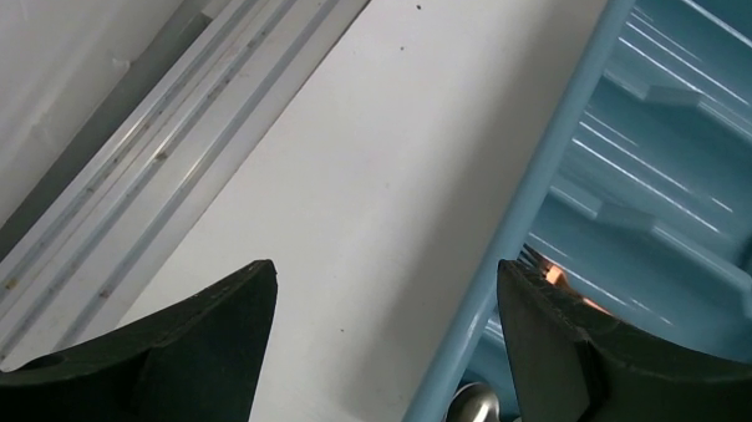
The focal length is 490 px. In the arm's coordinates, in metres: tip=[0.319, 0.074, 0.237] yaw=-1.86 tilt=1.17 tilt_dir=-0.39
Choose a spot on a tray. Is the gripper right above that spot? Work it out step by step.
Tray: at (656, 184)
Spot straight below the gripper: (325, 319)
Gap right in the image ≈ 0.290 m
Gap up in the image ≈ 0.119 m
Image right, in the arm's axes = (cos(yaw), sin(yaw)) = (cos(-1.86), sin(-1.86)) = (-0.285, -0.958)
Image up, in the arm's axes = (-sin(yaw), cos(yaw)) = (0.958, -0.285)
Move = gap right × image right + gap up × image up = 0.290 × (-0.285, -0.958) + 0.119 × (0.958, -0.285) = (0.031, -0.312) m
New position = tip + move = (0.319, 0.074) + (0.031, -0.312) = (0.350, -0.238) m
Length of the move = √(0.031² + (-0.312)²) = 0.314 m
Lined up (within 0.02 m)? 0.314 ≥ 0.02, so no
